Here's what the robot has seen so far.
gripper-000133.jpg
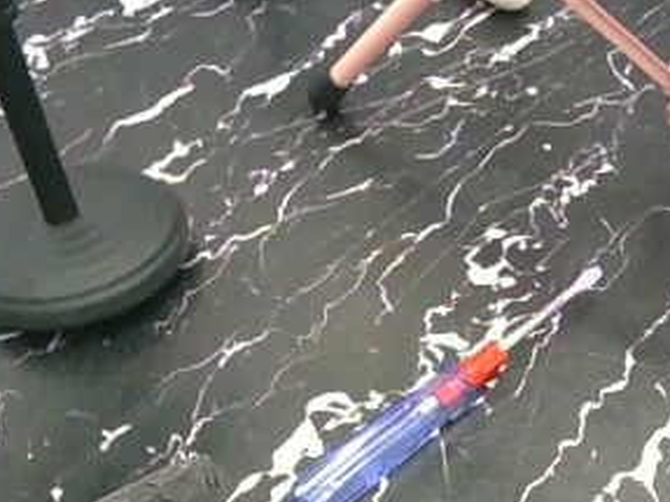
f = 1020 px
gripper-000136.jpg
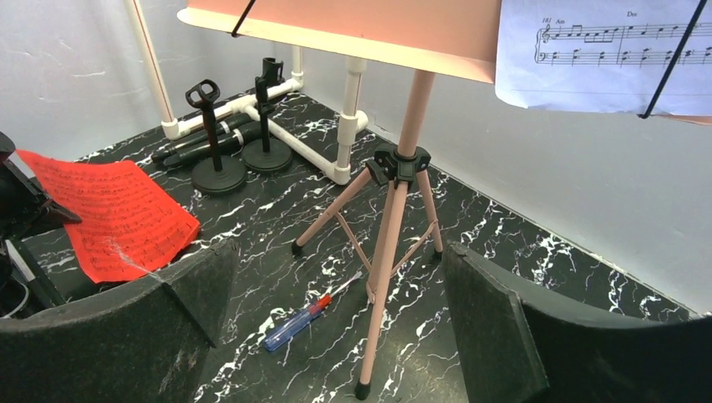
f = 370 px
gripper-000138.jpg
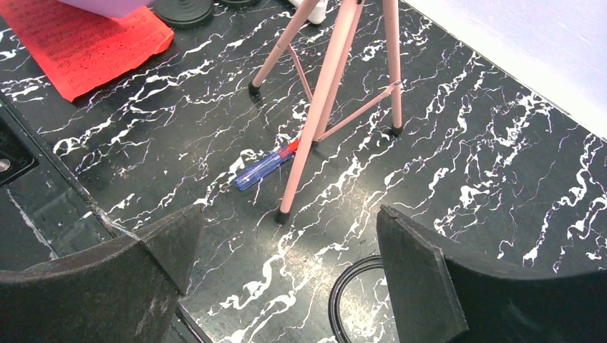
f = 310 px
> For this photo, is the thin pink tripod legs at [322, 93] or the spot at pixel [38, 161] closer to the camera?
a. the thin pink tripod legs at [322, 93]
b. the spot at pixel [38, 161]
a
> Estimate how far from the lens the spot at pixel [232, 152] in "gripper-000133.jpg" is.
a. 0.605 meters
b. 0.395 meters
a
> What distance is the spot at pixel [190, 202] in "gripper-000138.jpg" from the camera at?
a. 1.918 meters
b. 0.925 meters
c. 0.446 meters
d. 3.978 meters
c
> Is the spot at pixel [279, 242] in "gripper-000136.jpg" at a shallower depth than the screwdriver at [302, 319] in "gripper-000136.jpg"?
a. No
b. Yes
a
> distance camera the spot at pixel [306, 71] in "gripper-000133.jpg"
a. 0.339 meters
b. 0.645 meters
b
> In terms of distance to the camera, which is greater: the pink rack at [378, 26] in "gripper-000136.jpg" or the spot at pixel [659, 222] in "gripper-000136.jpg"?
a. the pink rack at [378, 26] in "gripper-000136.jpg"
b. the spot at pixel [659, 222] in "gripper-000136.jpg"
b
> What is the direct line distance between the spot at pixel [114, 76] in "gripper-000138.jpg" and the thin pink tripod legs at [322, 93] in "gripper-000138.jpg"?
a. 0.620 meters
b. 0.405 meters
b
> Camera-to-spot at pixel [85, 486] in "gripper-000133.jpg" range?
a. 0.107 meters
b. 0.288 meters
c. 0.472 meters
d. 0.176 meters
c
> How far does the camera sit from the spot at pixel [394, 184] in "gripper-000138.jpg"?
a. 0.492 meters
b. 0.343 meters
a
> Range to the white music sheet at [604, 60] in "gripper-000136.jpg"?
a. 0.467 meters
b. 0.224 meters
b
